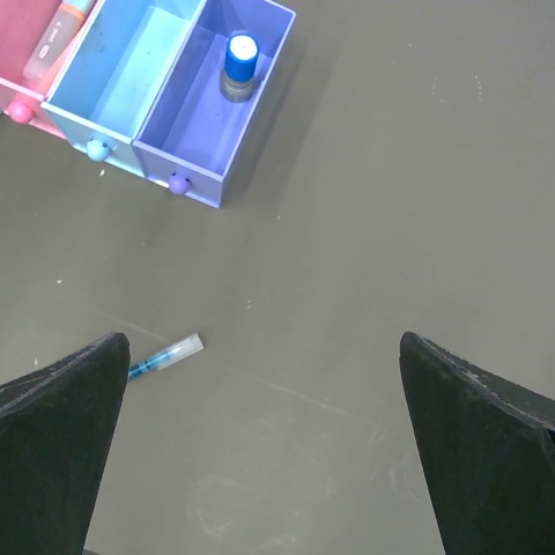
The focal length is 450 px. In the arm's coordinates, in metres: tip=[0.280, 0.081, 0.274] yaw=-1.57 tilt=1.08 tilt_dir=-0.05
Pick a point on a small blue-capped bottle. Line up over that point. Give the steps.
Small blue-capped bottle: at (243, 49)
Where the gripper would land: (238, 362)
Error right in the image ≈ -0.004 m
Error up in the image ≈ 0.255 m
Image right, in the arm's axes = (cos(yaw), sin(yaw)) = (cos(-1.57), sin(-1.57)) = (0.001, -1.000)
Image up, in the arm's axes = (-sin(yaw), cos(yaw)) = (1.000, 0.001)
Move = error right × image right + error up × image up = -0.004 × (0.001, -1.000) + 0.255 × (1.000, 0.001) = (0.255, 0.004) m
Goal = tip + move = (0.280, 0.081) + (0.255, 0.004) = (0.535, 0.085) m
Distance to move = √(0.255² + 0.004²) = 0.255 m
Lined up already (within 0.02 m)? 0.255 ≥ 0.02, so no
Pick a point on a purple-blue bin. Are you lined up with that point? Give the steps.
Purple-blue bin: at (194, 130)
Where the gripper would land: (238, 362)
Error right in the image ≈ -0.046 m
Error up in the image ≈ 0.215 m
Image right, in the arm's axes = (cos(yaw), sin(yaw)) = (cos(-1.57), sin(-1.57)) = (0.001, -1.000)
Image up, in the arm's axes = (-sin(yaw), cos(yaw)) = (1.000, 0.001)
Move = error right × image right + error up × image up = -0.046 × (0.001, -1.000) + 0.215 × (1.000, 0.001) = (0.215, 0.046) m
Goal = tip + move = (0.280, 0.081) + (0.215, 0.046) = (0.495, 0.127) m
Distance to move = √(0.215² + 0.046²) = 0.220 m
Lined up (within 0.02 m)? 0.220 ≥ 0.02, so no
